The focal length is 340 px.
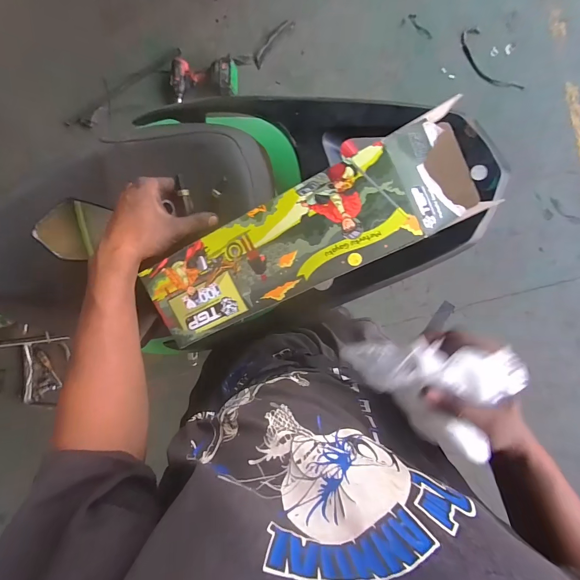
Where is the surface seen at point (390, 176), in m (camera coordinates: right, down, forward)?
(0.096, -0.109, 0.327)

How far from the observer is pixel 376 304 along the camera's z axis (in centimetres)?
126.1

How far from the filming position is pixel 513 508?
0.34 metres

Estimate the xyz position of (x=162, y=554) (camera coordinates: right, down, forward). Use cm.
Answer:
(-7.8, 16.1, 20.8)

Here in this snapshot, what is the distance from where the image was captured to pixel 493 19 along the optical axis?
113.7cm

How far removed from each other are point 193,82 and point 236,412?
128.2 centimetres

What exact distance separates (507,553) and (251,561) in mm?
151

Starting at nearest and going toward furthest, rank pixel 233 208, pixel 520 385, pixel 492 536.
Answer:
pixel 492 536 → pixel 520 385 → pixel 233 208

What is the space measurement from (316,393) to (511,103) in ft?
4.41

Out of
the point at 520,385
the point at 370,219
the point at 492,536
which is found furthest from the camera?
the point at 370,219

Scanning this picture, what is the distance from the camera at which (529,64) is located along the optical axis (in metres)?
1.12

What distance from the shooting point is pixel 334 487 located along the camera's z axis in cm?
24.1

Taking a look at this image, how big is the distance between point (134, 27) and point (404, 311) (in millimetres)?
1453

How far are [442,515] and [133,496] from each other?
0.814 ft

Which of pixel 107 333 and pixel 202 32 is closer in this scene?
pixel 107 333

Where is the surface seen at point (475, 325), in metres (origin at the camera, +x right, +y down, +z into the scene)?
(0.670, 0.130, 1.236)

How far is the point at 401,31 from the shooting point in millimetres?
1191

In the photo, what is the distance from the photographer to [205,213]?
437 millimetres

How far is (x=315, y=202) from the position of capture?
0.34 meters

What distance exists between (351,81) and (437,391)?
4.164ft

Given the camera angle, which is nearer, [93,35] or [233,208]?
[233,208]

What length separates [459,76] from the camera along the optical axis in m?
1.17

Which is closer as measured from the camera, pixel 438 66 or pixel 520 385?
pixel 520 385
